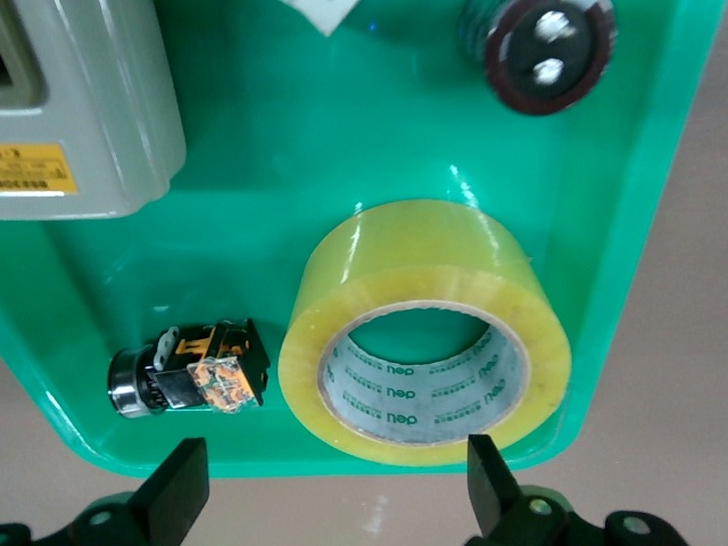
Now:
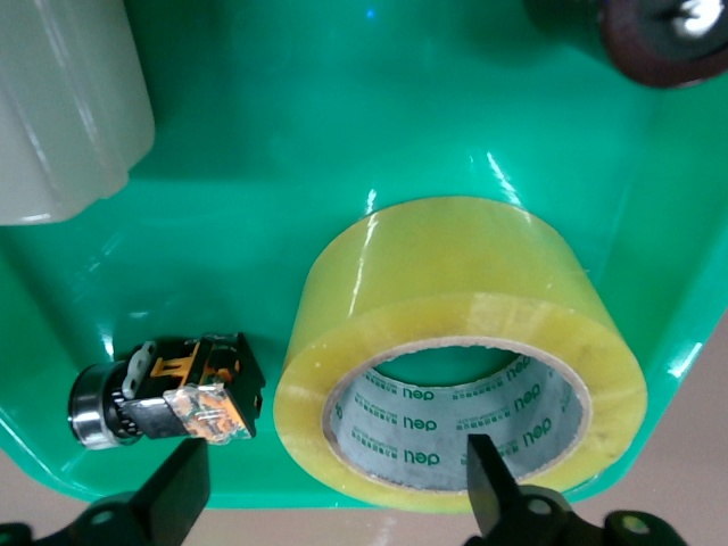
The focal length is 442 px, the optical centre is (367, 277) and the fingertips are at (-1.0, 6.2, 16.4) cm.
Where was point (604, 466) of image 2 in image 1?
[547, 415]
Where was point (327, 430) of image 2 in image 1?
[320, 385]
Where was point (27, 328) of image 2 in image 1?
[73, 316]
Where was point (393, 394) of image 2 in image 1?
[378, 369]
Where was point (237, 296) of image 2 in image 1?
[246, 286]
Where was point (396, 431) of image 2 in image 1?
[380, 398]
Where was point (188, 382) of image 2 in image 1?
[207, 356]
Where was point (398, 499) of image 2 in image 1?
[382, 452]
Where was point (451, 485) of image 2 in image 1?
[425, 439]
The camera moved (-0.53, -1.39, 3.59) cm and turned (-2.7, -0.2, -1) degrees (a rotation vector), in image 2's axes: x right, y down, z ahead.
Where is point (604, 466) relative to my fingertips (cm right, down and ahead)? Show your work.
In image 1: (547, 415)
Lens distortion: small
Without the rotation = (547, 415) rotated by (2.7, 0.2, 1) degrees = (544, 396)
Shift in y = 396 - 466 = -70 px
Pixels from centre = 396 - 277 = 119 px
Depth = (focal length * move down - pixels from centre * move ahead) / shift = (442 * (-1.39) - 119 * 3.59) / (-70) = (-614.38 - 427.21) / (-70) = -1041.59 / (-70) = 14.9 cm
Right of the camera = (x - centre x) * depth / focal length = (604 - 367) * 14.9 / 442 = 8.0 cm
Down from the camera = (y - centre y) * depth / focal length = (466 - 277) * 14.9 / 442 = 6.4 cm
Offset = (right, down, depth) - fingertips = (8.0, 6.4, 14.9) - (-1.0, 6.2, 16.4) = (9.0, 0.2, -1.5) cm
Would closing now pinch that exact spot? no
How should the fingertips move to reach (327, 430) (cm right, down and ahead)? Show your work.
In image 1: (320, 385)
Lens distortion: small
Without the rotation = (320, 385) rotated by (2.7, 0.2, 1) degrees = (320, 362)
Shift in y = 362 - 430 = -68 px
Pixels from centre = 362 - 277 = 85 px
Depth = (focal length * move down - pixels from centre * move ahead) / shift = (442 * (-1.39) - 85 * 3.59) / (-68) = (-614.38 - 305.15) / (-68) = -919.53 / (-68) = 13.5 cm
Right of the camera = (x - centre x) * depth / focal length = (327 - 367) * 13.5 / 442 = -1.2 cm
Down from the camera = (y - centre y) * depth / focal length = (430 - 277) * 13.5 / 442 = 4.7 cm
Offset = (right, down, depth) - fingertips = (-1.2, 4.7, 13.5) - (-1.0, 6.2, 16.4) = (-0.2, -1.5, -2.9) cm
Would closing now pinch that exact spot? maybe
